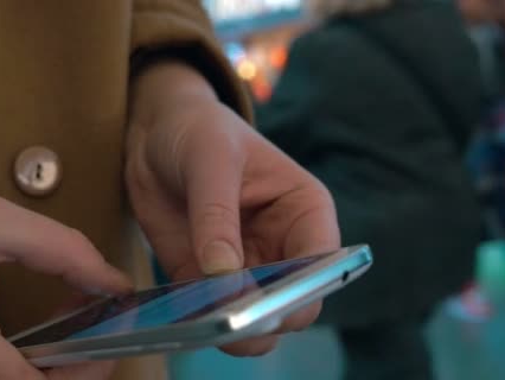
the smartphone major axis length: 13.5 centimetres
